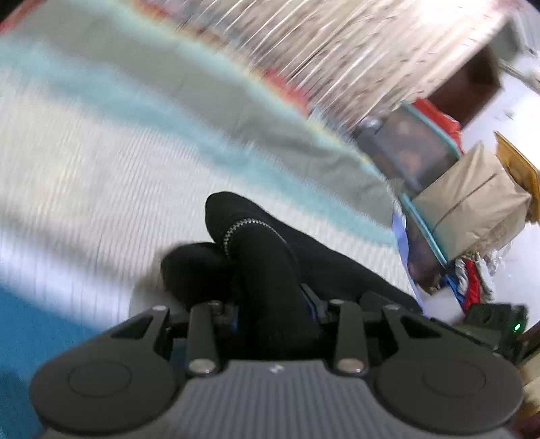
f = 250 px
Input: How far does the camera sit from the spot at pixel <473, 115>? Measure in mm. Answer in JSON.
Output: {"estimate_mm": 1293}
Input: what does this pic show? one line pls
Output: A close-up of a dark, crumpled item at a black gripper, with a pale patterned fabric surface behind it.
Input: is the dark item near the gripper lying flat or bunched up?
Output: It's bunched up.
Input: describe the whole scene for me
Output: A dark, soft-looking item is bunched up close to the camera, just above the black gripper parts at the bottom edge. Behind it is a broad, pale patterned fabric surface with bluish areas. The background is blurry, with some red and dark items and a white ornate shape toward the right.
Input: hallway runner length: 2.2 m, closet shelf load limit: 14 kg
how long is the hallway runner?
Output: The hallway runner is 2.2 m long.
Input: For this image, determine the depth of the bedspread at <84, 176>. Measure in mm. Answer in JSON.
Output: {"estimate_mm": 229}
